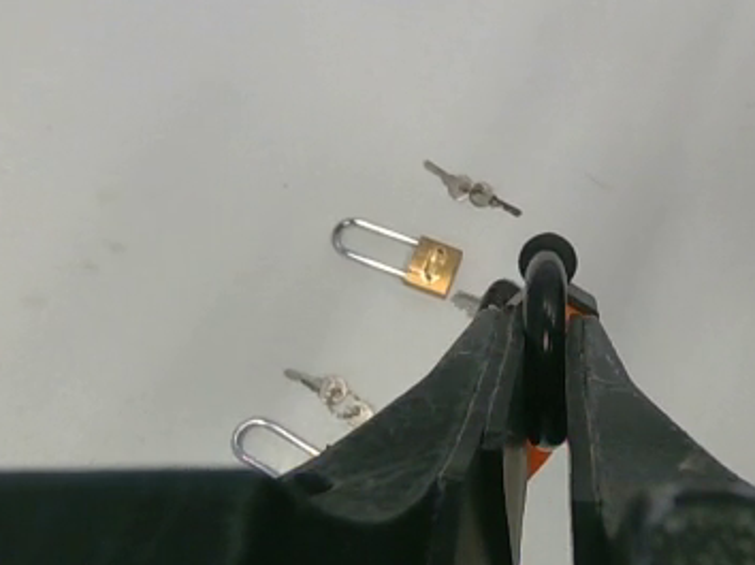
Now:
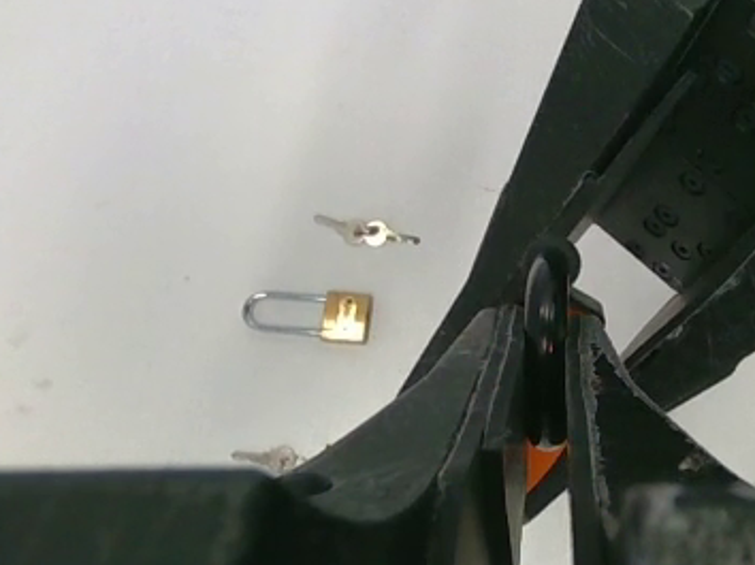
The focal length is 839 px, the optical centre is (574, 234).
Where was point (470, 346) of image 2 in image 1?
on the gripper
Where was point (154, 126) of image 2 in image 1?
[292, 36]
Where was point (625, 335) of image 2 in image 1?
[702, 361]
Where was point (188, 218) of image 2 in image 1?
[303, 130]
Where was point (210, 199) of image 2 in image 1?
[328, 118]
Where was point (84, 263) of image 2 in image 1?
[190, 144]
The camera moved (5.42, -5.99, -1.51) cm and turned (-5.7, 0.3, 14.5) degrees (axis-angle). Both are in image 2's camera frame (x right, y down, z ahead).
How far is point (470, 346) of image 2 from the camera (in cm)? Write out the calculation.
Same point in image 1: it moves with the camera, so can't triangulate
Estimated depth ≈ 12.2 cm
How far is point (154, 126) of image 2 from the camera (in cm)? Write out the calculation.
Same point in image 1: (292, 36)
Lens distortion: small
Corrected for the turn = (292, 36) rotated by (5.7, -0.3, -14.5) degrees = (228, 27)
Parallax in y = 27 - 126 = -99 px
Pixels from centre = 27 - 234 = -207 px
Depth = (focal length · move down - pixels from centre · move ahead) / parallax = (839 · (-5.99) - (-207) · (-1.51)) / (-99) = (-5025.61 - 312.57) / (-99) = -5338.18 / (-99) = 53.9 cm
